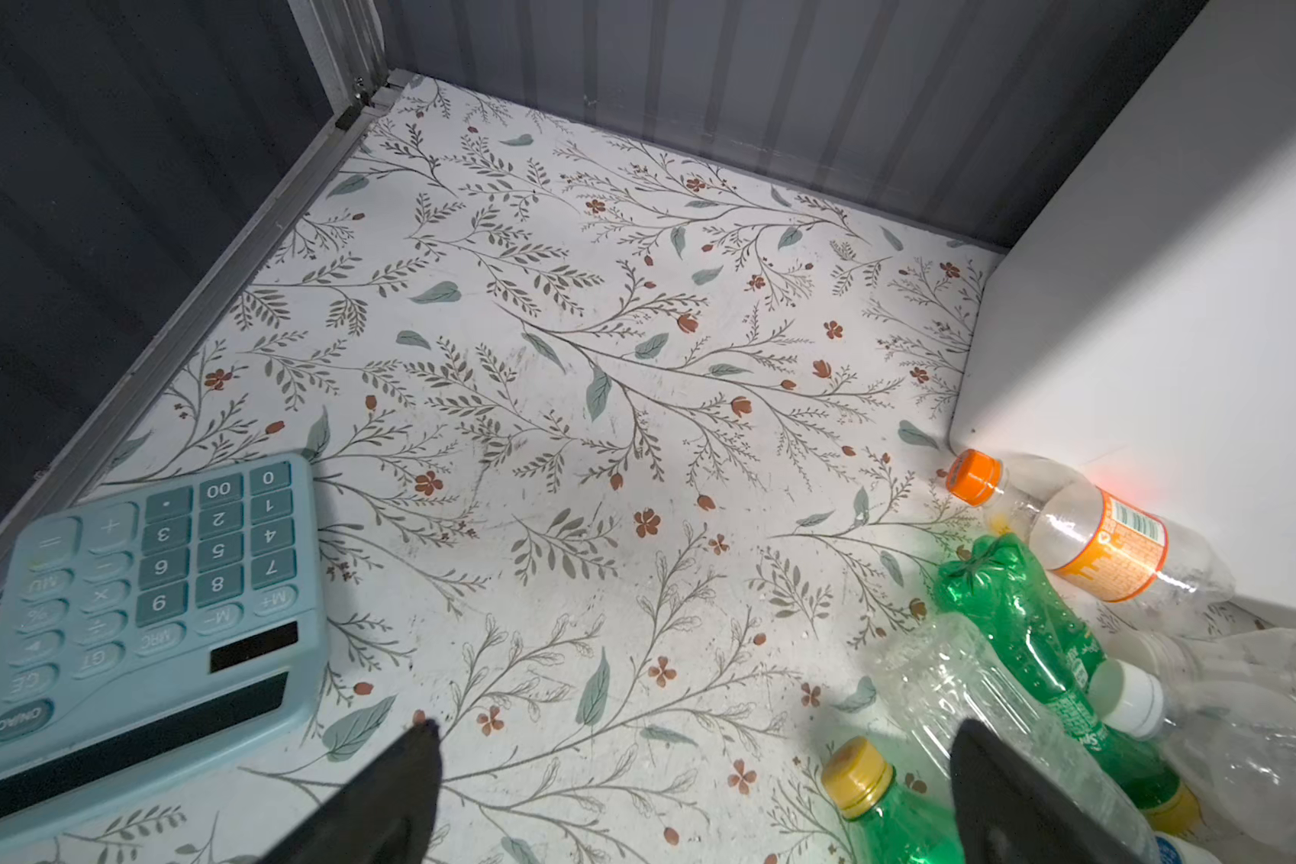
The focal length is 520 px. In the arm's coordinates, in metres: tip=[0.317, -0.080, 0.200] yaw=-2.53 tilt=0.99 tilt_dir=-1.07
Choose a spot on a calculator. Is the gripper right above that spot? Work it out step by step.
Calculator: pixel (156, 659)
Where the gripper would land: (625, 765)
Error right in the image ≈ -0.202 m
Error up in the image ≈ 0.037 m
Image right, in the arm's axes = (cos(yaw), sin(yaw)) = (cos(-2.53), sin(-2.53)) = (-0.819, -0.574)
Image up, in the arm's axes = (-sin(yaw), cos(yaw)) = (0.574, -0.819)
Move = error right · image right + error up · image up = -0.202 · (-0.819, -0.574) + 0.037 · (0.574, -0.819) = (0.187, 0.086) m
New position = tip + move = (0.317, -0.080) + (0.187, 0.086) = (0.504, 0.006) m
Distance to move = √(0.187² + 0.086²) = 0.206 m
Lined up (within 0.02 m)? 0.206 ≥ 0.02, so no
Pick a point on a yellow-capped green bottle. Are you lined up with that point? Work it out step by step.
Yellow-capped green bottle: pixel (909, 828)
Where the gripper would land: (625, 765)
Error right in the image ≈ 0.125 m
Error up in the image ≈ -0.024 m
Image right, in the arm's axes = (cos(yaw), sin(yaw)) = (cos(-2.53), sin(-2.53)) = (-0.819, -0.574)
Image up, in the arm's axes = (-sin(yaw), cos(yaw)) = (0.574, -0.819)
Move = error right · image right + error up · image up = 0.125 · (-0.819, -0.574) + (-0.024) · (0.574, -0.819) = (-0.116, -0.052) m
New position = tip + move = (0.317, -0.080) + (-0.116, -0.052) = (0.201, -0.132) m
Distance to move = √((-0.116)² + (-0.052)²) = 0.127 m
Lined up (within 0.02 m)? 0.127 ≥ 0.02, so no
